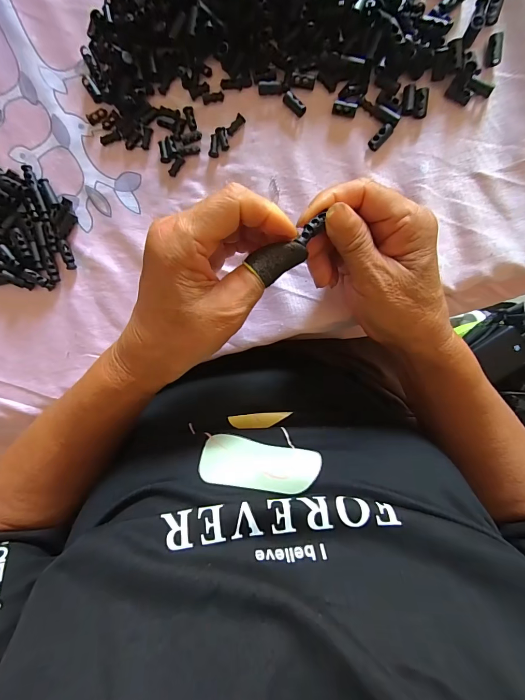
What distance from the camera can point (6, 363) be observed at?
0.316 metres

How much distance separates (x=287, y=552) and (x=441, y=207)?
10.43 inches

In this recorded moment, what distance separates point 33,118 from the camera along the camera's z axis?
292mm

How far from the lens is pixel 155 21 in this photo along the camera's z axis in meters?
0.253

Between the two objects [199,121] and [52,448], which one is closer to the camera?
[52,448]

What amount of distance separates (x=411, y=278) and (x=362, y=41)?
18.4 cm

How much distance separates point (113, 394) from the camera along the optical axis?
0.214 m

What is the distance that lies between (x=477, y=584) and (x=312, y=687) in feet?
0.328

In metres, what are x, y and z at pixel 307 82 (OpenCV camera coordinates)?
(0.035, -0.207, 0.264)

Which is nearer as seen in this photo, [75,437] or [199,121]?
[75,437]

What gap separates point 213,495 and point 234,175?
0.242 m

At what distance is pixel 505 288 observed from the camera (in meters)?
0.330

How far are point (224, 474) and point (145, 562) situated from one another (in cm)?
6.3

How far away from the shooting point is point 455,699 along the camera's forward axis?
134 mm

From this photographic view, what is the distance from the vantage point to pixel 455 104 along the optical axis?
0.256 meters

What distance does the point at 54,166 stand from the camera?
0.295 m

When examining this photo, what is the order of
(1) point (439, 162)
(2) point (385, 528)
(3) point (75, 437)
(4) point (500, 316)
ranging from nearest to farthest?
(2) point (385, 528), (3) point (75, 437), (1) point (439, 162), (4) point (500, 316)

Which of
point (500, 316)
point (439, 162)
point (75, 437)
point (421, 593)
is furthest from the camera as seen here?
point (500, 316)

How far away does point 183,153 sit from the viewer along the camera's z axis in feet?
0.922

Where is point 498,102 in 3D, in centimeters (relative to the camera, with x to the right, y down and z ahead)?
(17.4, -18.3, 25.2)

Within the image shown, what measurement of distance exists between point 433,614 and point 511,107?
331 mm

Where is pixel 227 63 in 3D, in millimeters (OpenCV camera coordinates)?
(-27, -221, 264)

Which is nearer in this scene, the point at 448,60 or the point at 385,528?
the point at 385,528
